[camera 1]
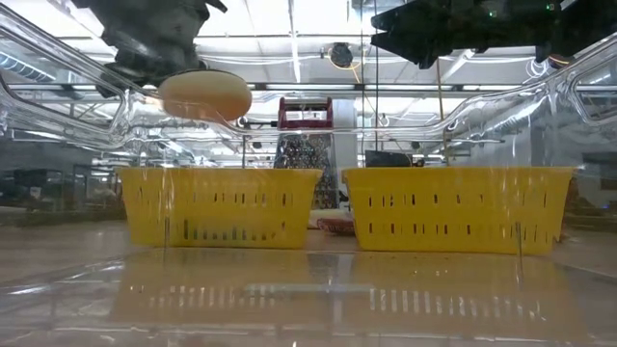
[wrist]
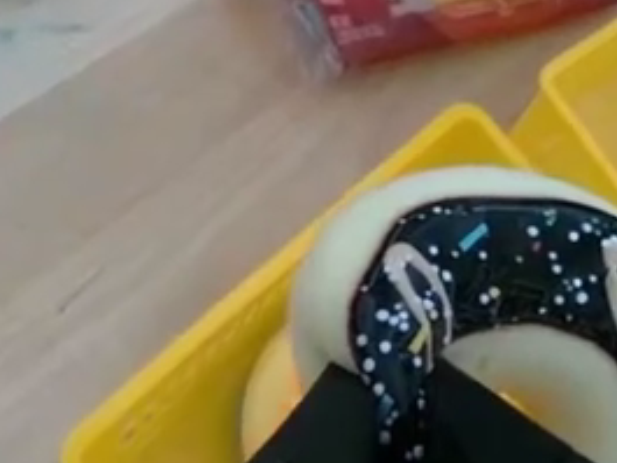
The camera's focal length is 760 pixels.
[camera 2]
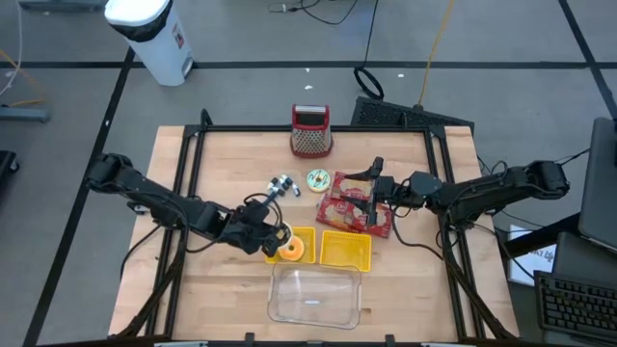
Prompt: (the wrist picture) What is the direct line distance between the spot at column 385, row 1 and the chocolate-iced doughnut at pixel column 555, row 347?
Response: I'd say 0.201 meters.

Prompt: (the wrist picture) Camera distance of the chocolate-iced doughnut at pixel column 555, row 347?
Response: That's 0.108 meters.

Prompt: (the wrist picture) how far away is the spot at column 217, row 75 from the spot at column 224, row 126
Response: My estimate is 0.020 meters.

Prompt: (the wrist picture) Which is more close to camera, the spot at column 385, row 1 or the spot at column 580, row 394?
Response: The closer one is the spot at column 580, row 394.

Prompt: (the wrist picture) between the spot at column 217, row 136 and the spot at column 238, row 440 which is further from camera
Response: My answer is the spot at column 217, row 136.

